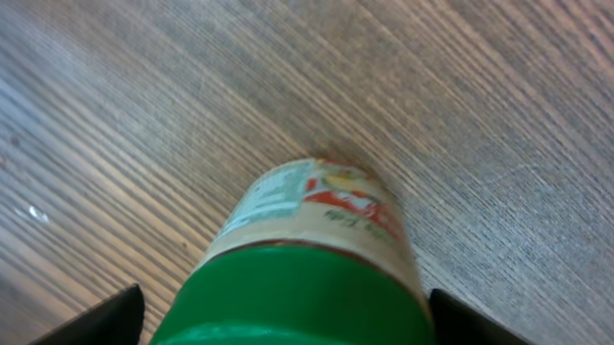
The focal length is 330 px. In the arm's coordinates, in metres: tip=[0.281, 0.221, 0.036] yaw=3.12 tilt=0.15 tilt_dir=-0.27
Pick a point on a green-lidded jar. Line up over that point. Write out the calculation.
Green-lidded jar: pixel (300, 296)
Spot straight below the gripper: (301, 222)
Error right in the image ≈ 0.007 m
Error up in the image ≈ 0.026 m (as if seen from straight overhead; perspective puts the point's pixel below the landing spot)
Image right, in the arm's axes = (cos(yaw), sin(yaw)) = (cos(3.12), sin(3.12)) = (-1.000, 0.022)
Image up, in the arm's axes = (-sin(yaw), cos(yaw)) = (-0.022, -1.000)
Move = error right * image right + error up * image up = 0.007 * (-1.000, 0.022) + 0.026 * (-0.022, -1.000) = (-0.008, -0.026) m
Target = tip + move = (0.281, 0.221) + (-0.008, -0.026) = (0.273, 0.195) m
Length of the move = sqrt((-0.008)^2 + (-0.026)^2) = 0.027 m
Lined up before moving (within 0.02 m)? 0.027 >= 0.02, so no
